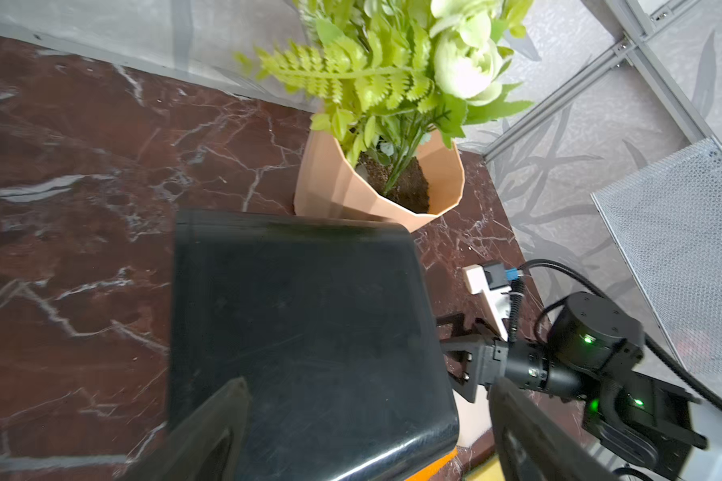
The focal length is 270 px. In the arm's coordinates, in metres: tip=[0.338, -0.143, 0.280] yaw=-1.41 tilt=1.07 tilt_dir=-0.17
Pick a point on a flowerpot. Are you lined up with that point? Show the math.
Flowerpot: at (335, 194)
Where the gripper would land, going straight down: (294, 395)
Error right in the image ≈ 0.034 m
Error up in the image ≈ 0.179 m
Image right, in the arm's axes = (cos(yaw), sin(yaw)) = (cos(-1.41), sin(-1.41)) = (0.160, -0.987)
Image up, in the arm's axes = (-sin(yaw), cos(yaw)) = (0.987, 0.160)
Move = error right × image right + error up × image up = 0.034 × (0.160, -0.987) + 0.179 × (0.987, 0.160) = (0.182, -0.005) m
Goal = tip + move = (0.338, -0.143) + (0.182, -0.005) = (0.520, -0.148) m
Distance to move = √(0.182² + (-0.005)²) = 0.182 m
Lined up (within 0.02 m)? 0.182 ≥ 0.02, so no
